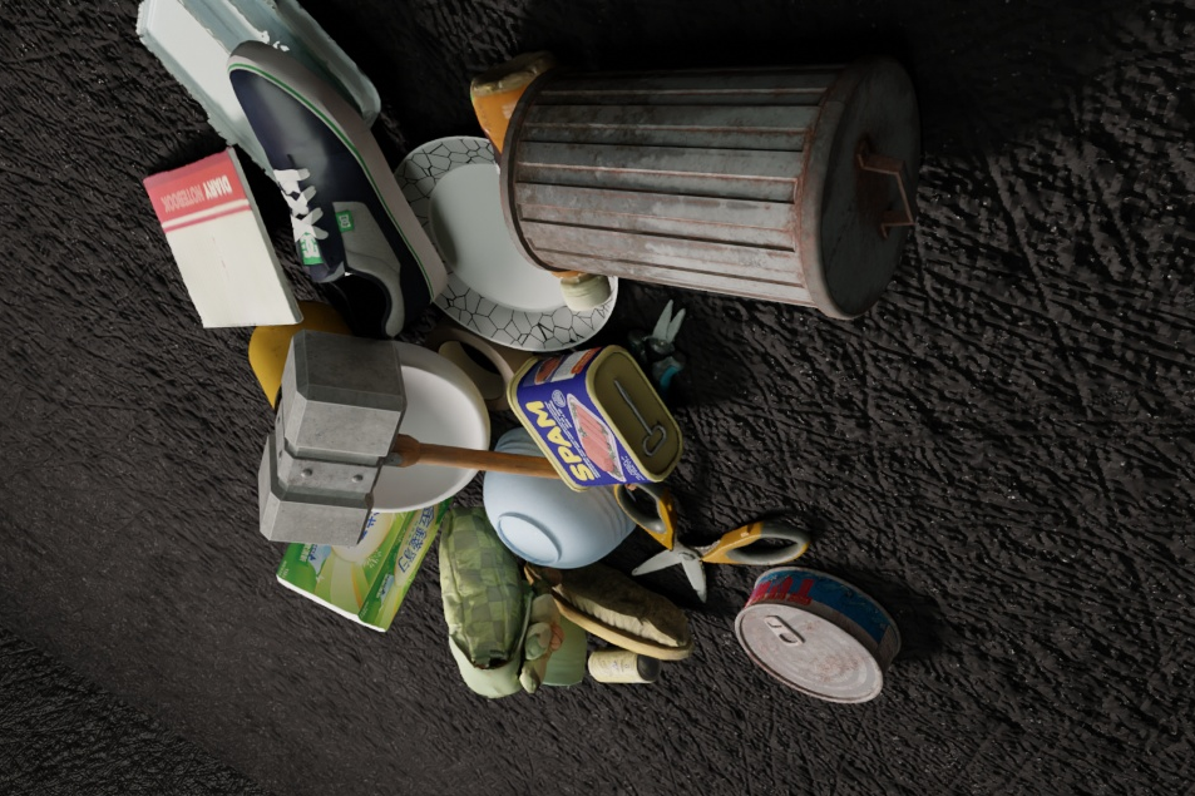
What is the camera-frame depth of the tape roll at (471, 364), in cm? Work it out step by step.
Edges: (428, 334), (519, 370)
Real size across the view ≈ 8.3 cm
Size in pixels = √((519 − 428)² + (370 − 334)²) = 98 px
Focal length ≈ 1150 px
Depth = focal length × real size ÷ size in pixels = 1150 × 8.3 ÷ 98 = 97.4 cm
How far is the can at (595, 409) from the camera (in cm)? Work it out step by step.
Edges: (551, 355), (640, 484)
Real size across the view ≈ 12.1 cm
Size in pixels = √((640 − 551)² + (484 − 355)²) = 157 px
Depth = focal length × real size ÷ size in pixels = 1150 × 12.1 ÷ 157 = 88.6 cm
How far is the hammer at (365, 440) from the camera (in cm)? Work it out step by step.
Edges: (257, 473), (572, 471)
Real size across the view ≈ 25.7 cm
Size in pixels = √((572 − 257)² + (473 − 471)²) = 315 px
Depth = focal length × real size ÷ size in pixels = 1150 × 25.7 ÷ 315 = 93.8 cm
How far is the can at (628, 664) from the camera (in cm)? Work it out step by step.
Edges: (587, 666), (660, 666)
Real size across the view ≈ 7.9 cm
Size in pixels = 660 − 587 = 73 px
Depth = focal length × real size ÷ size in pixels = 1150 × 7.9 ÷ 73 = 124.5 cm
